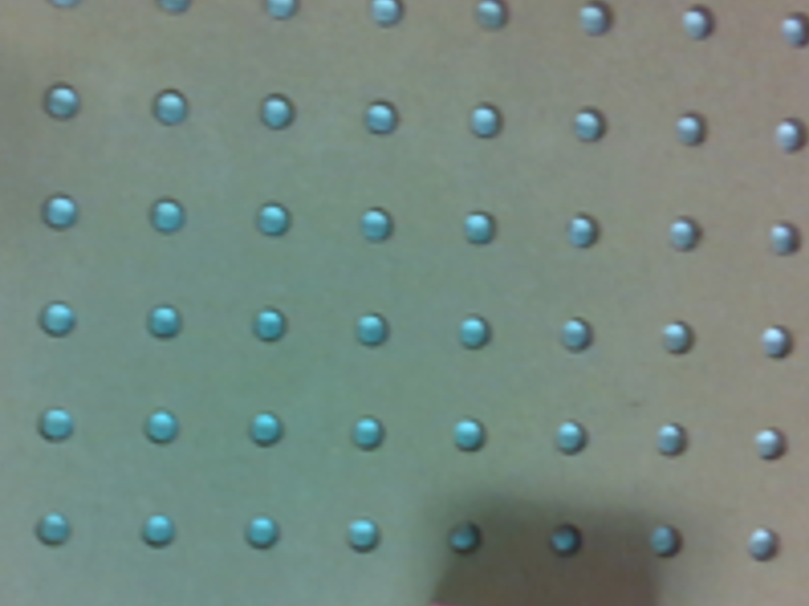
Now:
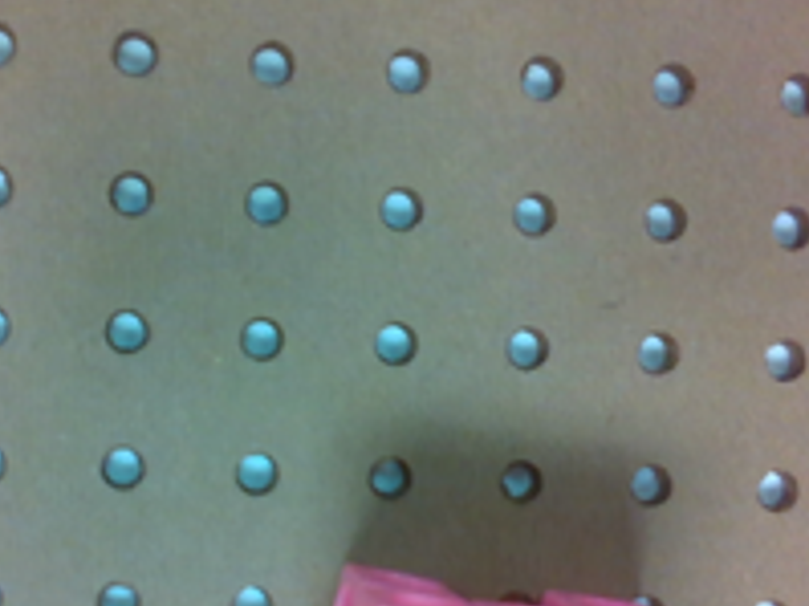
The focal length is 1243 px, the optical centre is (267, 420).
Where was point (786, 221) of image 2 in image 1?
[774, 335]
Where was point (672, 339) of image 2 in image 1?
[684, 428]
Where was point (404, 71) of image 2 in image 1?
[476, 224]
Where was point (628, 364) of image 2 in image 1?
[649, 448]
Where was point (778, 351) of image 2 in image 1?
[766, 437]
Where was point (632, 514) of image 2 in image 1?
[651, 563]
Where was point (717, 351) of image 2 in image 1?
[718, 438]
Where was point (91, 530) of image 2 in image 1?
[238, 579]
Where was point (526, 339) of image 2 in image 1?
[570, 429]
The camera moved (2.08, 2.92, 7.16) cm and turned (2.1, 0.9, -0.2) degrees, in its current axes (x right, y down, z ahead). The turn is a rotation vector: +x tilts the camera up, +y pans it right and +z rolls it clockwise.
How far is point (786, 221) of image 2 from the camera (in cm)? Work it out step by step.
Same point in image 1: (774, 335)
Lens distortion: small
Corrected for the turn = (774, 335) rotated by (-2.1, -0.9, 0.2) degrees = (751, 383)
Shift in y = 383 − 221 = 162 px
Pixels from centre = 383 − 420 = -37 px
Depth = (focal length × move down − pixels from centre × move ahead) / shift = (1243 × 2.92 − (-37) × 7.16) / 162 = (3629.56 − (-264.92)) / 162 = 3894.48 / 162 = 24.0 cm
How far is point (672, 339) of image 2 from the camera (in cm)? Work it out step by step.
Same point in image 1: (684, 428)
Lens distortion: small
Corrected for the turn = (684, 428) rotated by (-2.1, -0.9, 0.2) degrees = (663, 475)
Shift in y = 475 − 339 = 136 px
Pixels from centre = 475 − 420 = 55 px
Depth = (focal length × move down − pixels from centre × move ahead) / shift = (1243 × 2.92 − 55 × 7.16) / 136 = (3629.56 − 393.8) / 136 = 3235.76 / 136 = 23.8 cm
